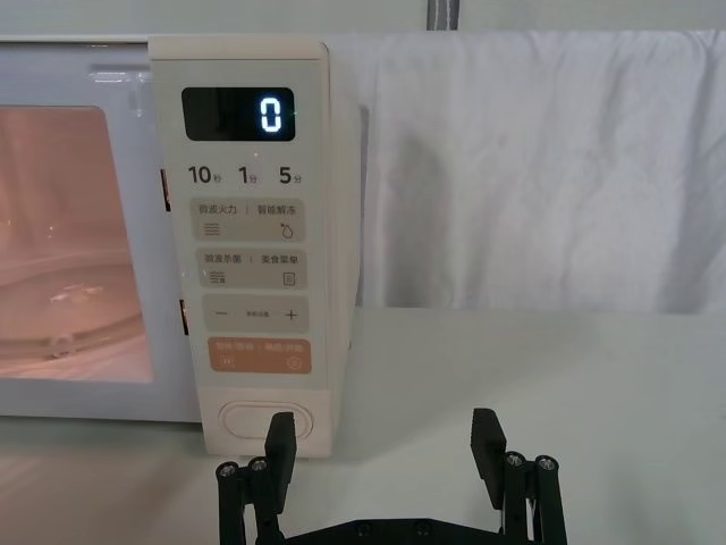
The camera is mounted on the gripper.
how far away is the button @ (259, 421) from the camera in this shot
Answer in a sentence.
From the lens, the button @ (259, 421) is about 27.5 centimeters away.
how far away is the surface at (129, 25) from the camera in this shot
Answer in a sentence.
From the lens, the surface at (129, 25) is about 71.9 centimeters away.
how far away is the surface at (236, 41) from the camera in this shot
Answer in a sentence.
From the lens, the surface at (236, 41) is about 20.2 centimeters away.
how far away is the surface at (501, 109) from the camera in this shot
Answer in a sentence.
From the lens, the surface at (501, 109) is about 51.9 centimeters away.
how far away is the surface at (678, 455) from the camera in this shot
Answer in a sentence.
From the lens, the surface at (678, 455) is about 31.0 centimeters away.
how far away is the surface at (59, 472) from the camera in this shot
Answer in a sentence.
From the lens, the surface at (59, 472) is about 28.5 centimeters away.
